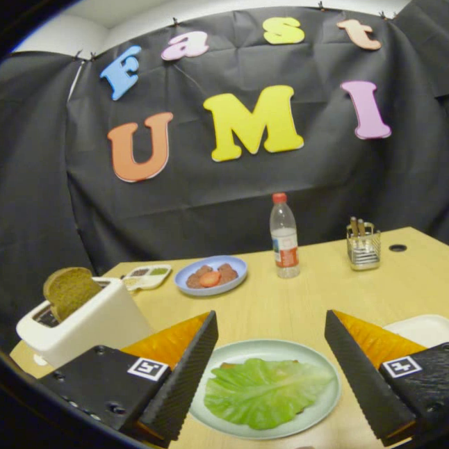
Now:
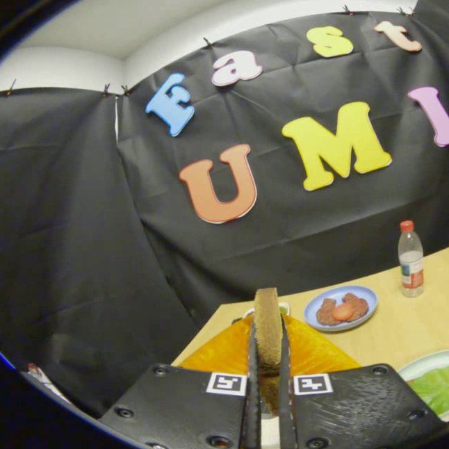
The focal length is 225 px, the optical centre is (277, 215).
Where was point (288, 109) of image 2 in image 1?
[216, 85]
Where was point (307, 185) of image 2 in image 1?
[215, 156]
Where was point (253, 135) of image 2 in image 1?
[179, 105]
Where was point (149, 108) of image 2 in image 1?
[103, 73]
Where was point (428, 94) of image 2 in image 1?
[363, 88]
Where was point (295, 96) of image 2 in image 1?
[227, 74]
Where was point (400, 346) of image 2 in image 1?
[247, 322]
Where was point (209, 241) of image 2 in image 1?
[119, 198]
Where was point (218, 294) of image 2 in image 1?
[121, 251]
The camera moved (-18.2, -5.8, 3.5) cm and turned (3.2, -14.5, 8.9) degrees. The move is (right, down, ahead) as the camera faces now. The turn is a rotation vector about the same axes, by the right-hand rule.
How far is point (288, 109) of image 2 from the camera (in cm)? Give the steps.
Match in image 1: (216, 85)
Lens distortion: too large to triangulate
Depth by eye ≈ 79.6 cm
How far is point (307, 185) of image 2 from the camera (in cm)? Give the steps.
Match in image 1: (215, 156)
Lens distortion: too large to triangulate
Depth by eye ≈ 83.6 cm
